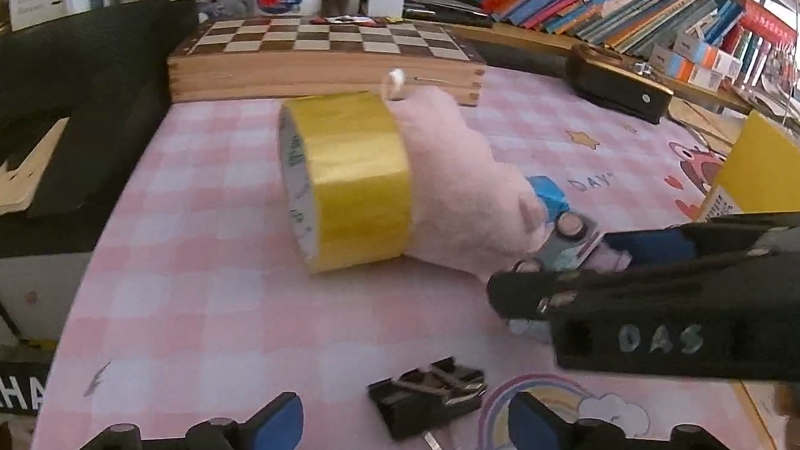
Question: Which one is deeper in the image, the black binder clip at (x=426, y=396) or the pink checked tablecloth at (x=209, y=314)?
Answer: pink checked tablecloth

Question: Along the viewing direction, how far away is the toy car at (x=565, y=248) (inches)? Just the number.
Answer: 7.1

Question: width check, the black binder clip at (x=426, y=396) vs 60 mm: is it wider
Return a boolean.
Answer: false

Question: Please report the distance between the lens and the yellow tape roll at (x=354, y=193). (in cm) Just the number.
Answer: 18.0

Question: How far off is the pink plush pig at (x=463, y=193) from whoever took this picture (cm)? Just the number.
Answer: 19.7

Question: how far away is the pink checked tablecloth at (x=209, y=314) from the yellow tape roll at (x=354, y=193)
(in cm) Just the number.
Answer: 9.1

